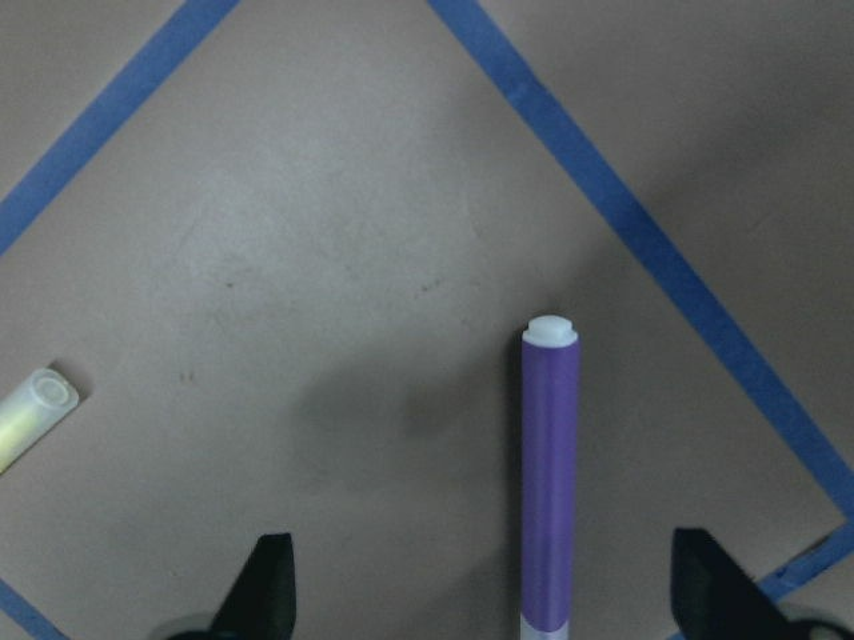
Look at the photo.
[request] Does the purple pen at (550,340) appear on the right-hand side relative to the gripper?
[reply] yep
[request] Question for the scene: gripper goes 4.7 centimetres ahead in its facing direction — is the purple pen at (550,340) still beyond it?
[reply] nope
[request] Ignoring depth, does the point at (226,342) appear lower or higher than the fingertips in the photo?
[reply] higher
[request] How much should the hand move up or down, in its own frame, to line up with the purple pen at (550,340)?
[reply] 5.0 centimetres up
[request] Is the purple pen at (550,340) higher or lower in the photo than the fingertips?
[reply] higher
